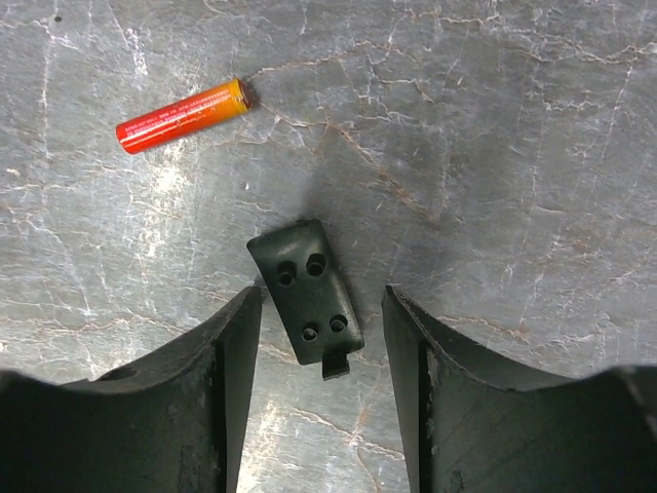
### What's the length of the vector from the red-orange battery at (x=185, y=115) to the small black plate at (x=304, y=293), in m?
0.070

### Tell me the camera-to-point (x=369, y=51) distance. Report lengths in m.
0.126

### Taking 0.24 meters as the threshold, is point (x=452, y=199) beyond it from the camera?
no

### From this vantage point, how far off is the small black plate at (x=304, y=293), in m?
0.143

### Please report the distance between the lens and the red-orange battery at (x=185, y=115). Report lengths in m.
0.124

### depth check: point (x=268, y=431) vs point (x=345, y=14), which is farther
point (x=268, y=431)

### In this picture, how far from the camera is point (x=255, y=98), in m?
0.131

